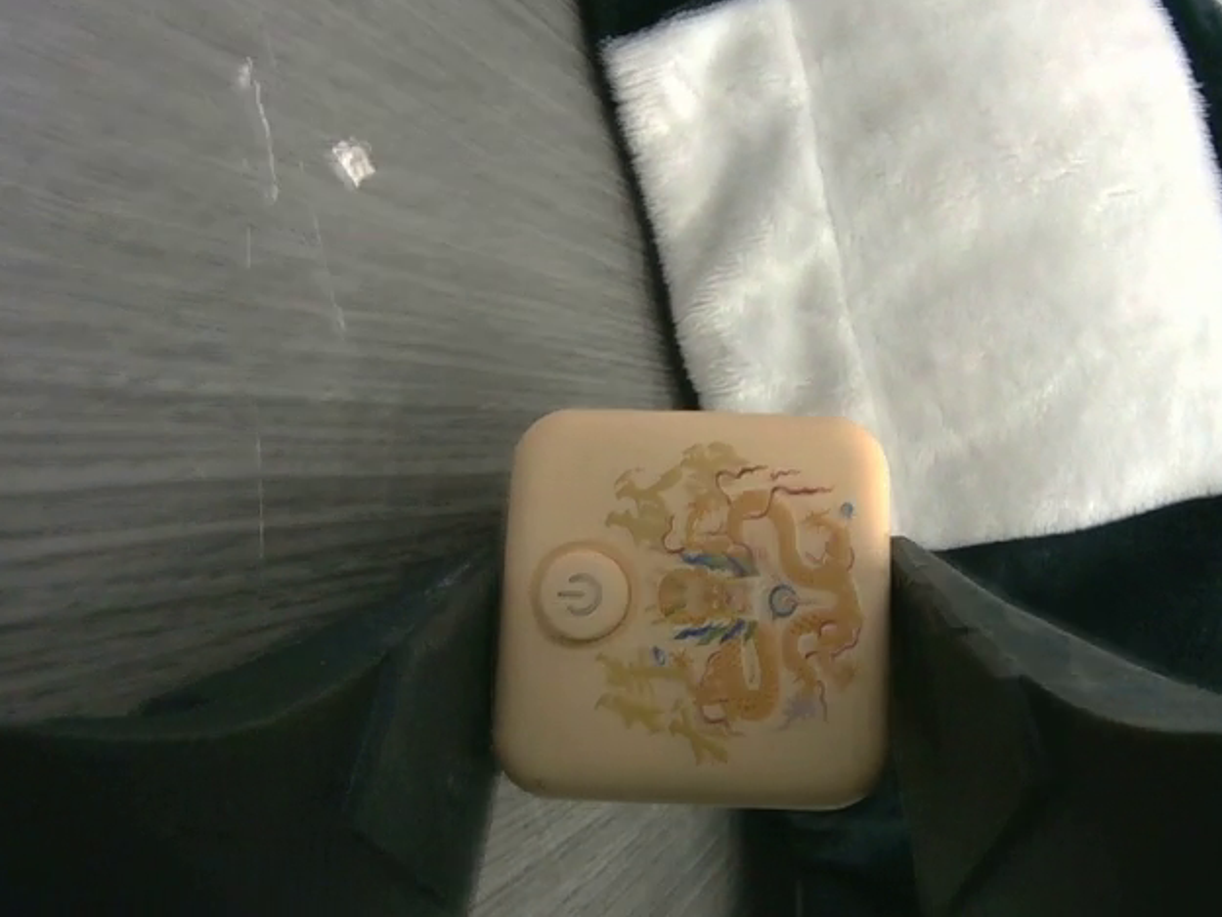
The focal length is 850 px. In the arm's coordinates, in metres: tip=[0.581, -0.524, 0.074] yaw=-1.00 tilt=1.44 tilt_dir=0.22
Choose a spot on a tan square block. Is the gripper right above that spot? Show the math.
Tan square block: at (695, 605)
Going straight down, the gripper lands at: (545, 566)
Error right in the image: about -0.031 m (measured in the arm's xy plane; from this camera angle, the point appears right of the landing spot)
Error up in the image: about -0.015 m
Image right, in the arm's axes = (cos(yaw), sin(yaw)) = (cos(-1.00), sin(-1.00)) = (0.540, -0.841)
Image up, in the arm's axes = (-sin(yaw), cos(yaw)) = (0.841, 0.540)
Move = error right * image right + error up * image up = -0.031 * (0.540, -0.841) + (-0.015) * (0.841, 0.540) = (-0.029, 0.018) m
New position = tip + move = (0.581, -0.524) + (-0.029, 0.018) = (0.552, -0.506) m
Length of the move = sqrt((-0.029)^2 + 0.018^2) = 0.034 m
Lined up (within 0.02 m)? 0.034 >= 0.02, so no
